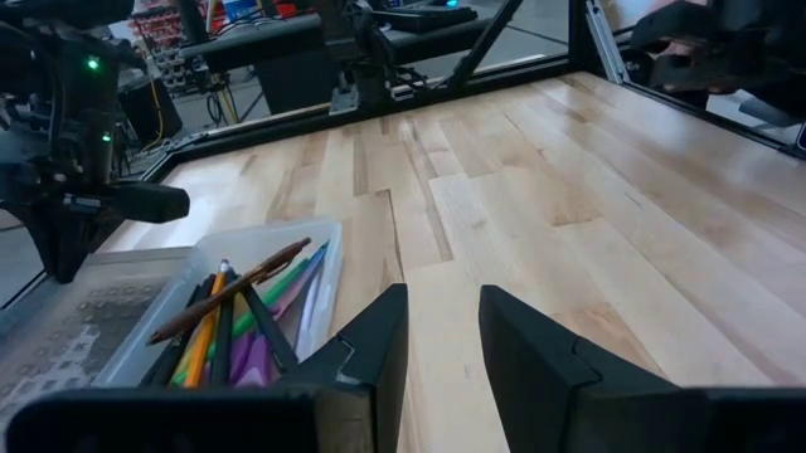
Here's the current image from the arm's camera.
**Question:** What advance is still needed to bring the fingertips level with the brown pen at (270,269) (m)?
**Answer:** 0.203 metres

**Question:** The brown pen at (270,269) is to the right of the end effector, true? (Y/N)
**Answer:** N

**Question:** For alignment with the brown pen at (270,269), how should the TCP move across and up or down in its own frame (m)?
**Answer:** left 0.122 metres; down 0.088 metres

